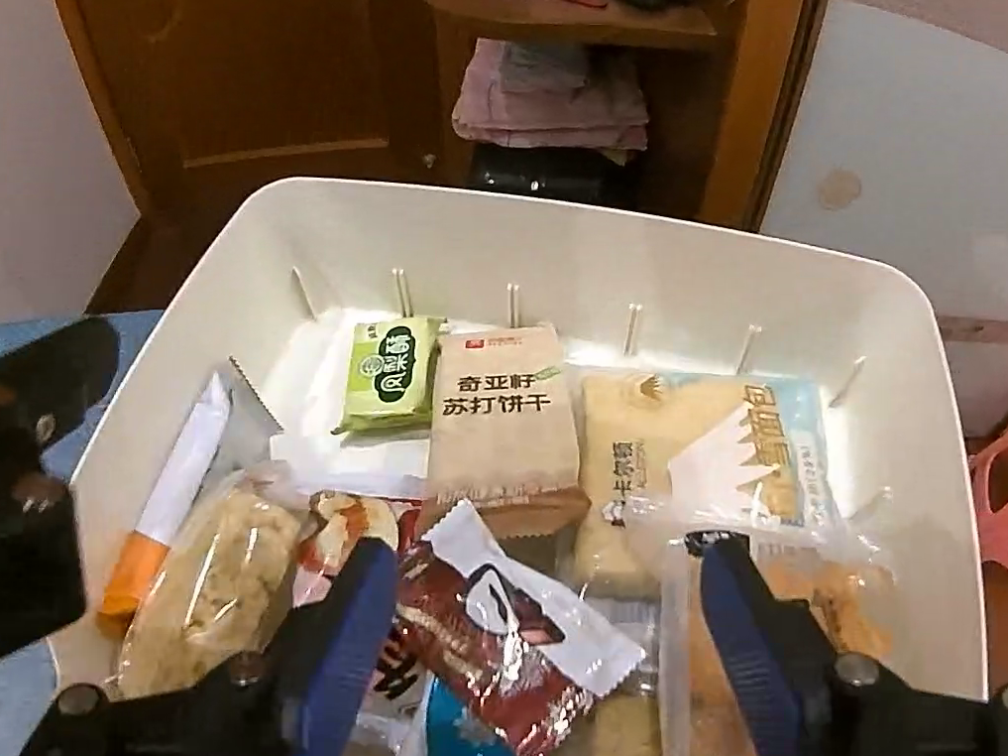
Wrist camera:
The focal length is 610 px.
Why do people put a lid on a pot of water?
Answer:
A lid traps heat, so the water boils sooner.
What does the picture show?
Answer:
A two-fingered gripper is held over a white plastic bin of packaged snacks, with wooden furniture behind it.
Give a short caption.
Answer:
Gripper above a bin of snacks
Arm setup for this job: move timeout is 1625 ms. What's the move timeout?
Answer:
The move timeout is 1625 ms.
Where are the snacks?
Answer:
In a white plastic bin
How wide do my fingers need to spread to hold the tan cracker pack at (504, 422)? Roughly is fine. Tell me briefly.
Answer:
I'd say 2 inches.
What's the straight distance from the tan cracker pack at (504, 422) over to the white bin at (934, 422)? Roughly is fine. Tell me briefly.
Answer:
Straight line: 7 inches.
